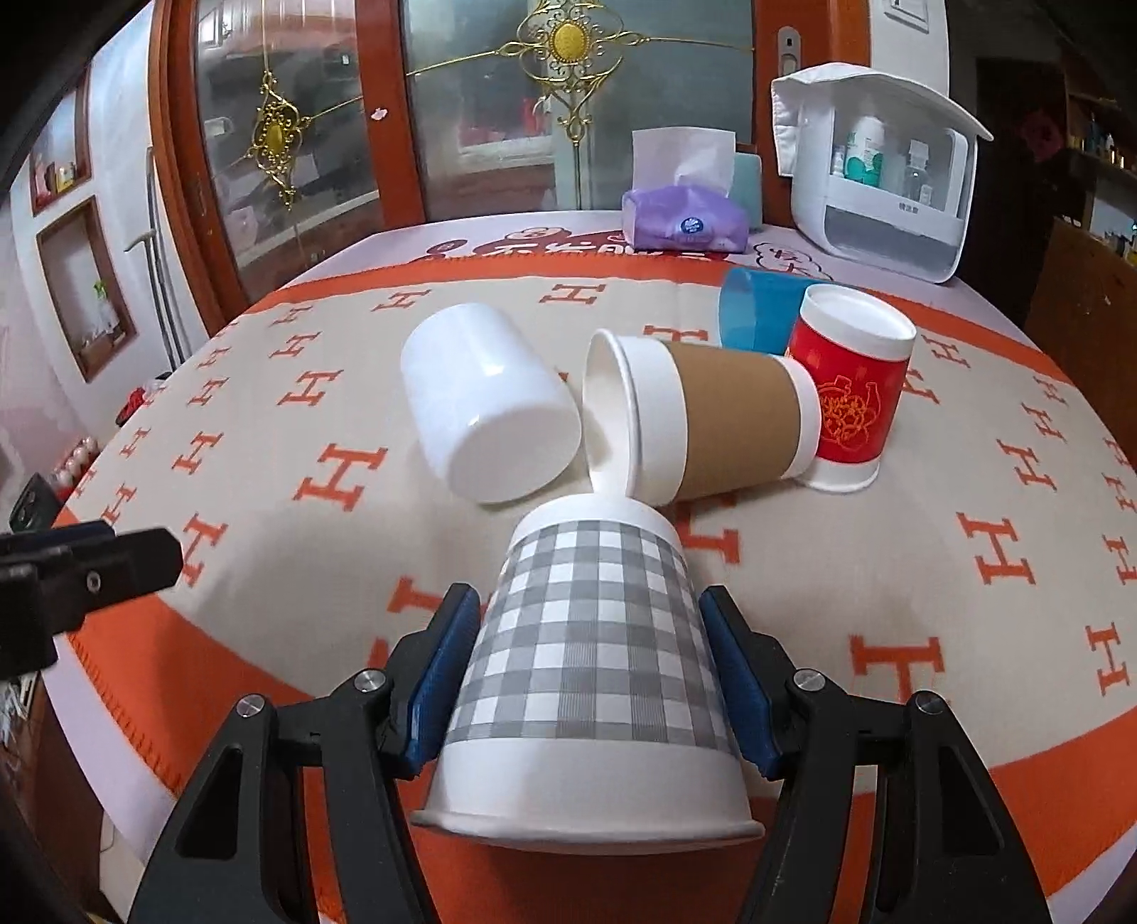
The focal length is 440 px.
Q: Moving at the same steady speed straight from the camera, which could the gripper reach first, the red cup seen at (850, 338) or the blue cup seen at (760, 303)?
A) the blue cup B) the red cup
A: B) the red cup
Q: If a background remover erased everything farther away than the nearer of the blue cup seen at (760, 303) and the red cup seen at (850, 338), would the blue cup seen at (760, 303) be erased?
A) no B) yes
A: B) yes
Q: In a depth map where nearer surfaces are rendered brighter, which of the brown-sleeved paper cup seen at (681, 421) or the tissue pack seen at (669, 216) would appear brighter?
A) the tissue pack B) the brown-sleeved paper cup
A: B) the brown-sleeved paper cup
Q: Turn this photo 90° to the right: does the white cup seen at (495, 415) end up above or below the blue cup seen at (760, 303)?
A) below B) above
A: B) above
Q: If this shot were printed on clear film and looked at from the back, would the tissue pack appear on the right or left of the white cup seen at (495, 415)?
A) left B) right
A: A) left
Q: If the camera fired its flash, would the tissue pack catch more of that light than the white cup seen at (495, 415)?
A) yes B) no
A: B) no
